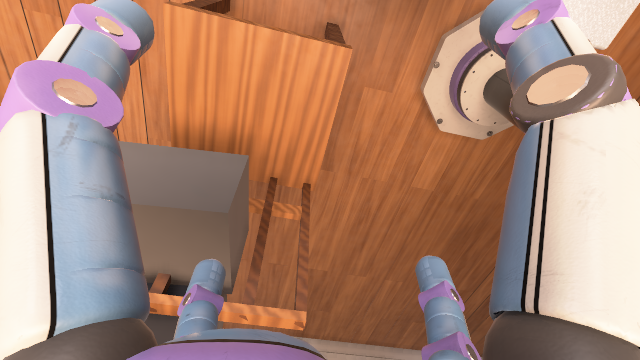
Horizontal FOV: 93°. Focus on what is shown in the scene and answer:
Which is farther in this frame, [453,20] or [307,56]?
[453,20]

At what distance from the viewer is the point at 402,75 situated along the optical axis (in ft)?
4.090

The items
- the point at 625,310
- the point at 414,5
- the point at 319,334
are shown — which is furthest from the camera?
the point at 319,334

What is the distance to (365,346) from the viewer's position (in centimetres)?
248.1

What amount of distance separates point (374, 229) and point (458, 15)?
1.110 meters

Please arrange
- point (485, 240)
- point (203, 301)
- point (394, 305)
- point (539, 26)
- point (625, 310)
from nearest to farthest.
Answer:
point (625, 310), point (539, 26), point (203, 301), point (485, 240), point (394, 305)

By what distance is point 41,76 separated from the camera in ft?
0.225

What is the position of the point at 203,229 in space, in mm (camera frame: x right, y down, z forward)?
(-214, 91, 557)

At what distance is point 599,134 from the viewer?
0.061 meters

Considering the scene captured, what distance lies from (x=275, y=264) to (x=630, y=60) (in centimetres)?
196.6

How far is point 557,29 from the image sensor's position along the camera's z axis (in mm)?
87

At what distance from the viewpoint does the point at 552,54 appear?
8.1cm

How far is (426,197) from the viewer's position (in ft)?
5.298

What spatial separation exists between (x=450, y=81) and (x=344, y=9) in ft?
1.645

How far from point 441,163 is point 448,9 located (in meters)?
0.677

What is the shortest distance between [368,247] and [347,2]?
129.8 centimetres

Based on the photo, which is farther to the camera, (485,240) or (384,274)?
(384,274)

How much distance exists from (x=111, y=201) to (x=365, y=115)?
1339 mm

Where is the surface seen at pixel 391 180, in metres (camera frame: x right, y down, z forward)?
(0.366, 0.003, 1.550)

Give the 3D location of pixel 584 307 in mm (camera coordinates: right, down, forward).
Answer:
(40, 19, 46)

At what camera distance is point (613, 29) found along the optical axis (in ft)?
1.492

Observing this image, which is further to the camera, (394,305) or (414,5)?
(394,305)

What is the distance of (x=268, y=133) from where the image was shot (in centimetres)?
89.7
